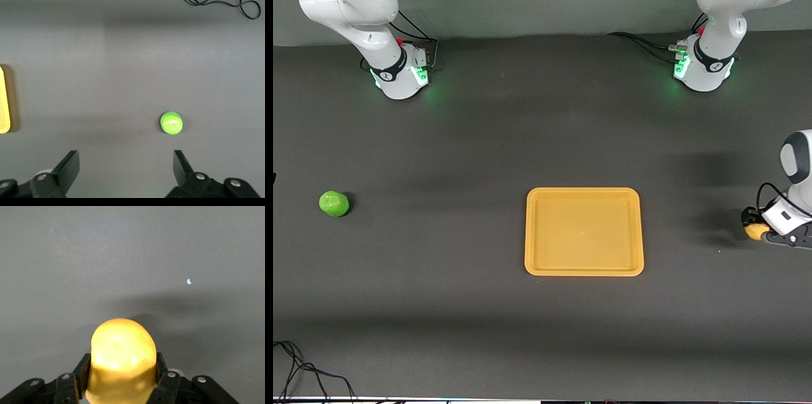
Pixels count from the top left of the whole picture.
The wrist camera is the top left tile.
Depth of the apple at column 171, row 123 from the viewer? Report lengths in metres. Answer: 0.532 m.
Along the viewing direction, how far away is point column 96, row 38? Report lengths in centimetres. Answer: 55.8 cm.
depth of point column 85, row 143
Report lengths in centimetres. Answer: 63.0 cm.
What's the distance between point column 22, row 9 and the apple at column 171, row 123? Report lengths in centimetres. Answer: 64.3 cm.
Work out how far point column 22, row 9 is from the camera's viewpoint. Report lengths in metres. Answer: 0.549 m.
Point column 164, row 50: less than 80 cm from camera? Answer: Yes.
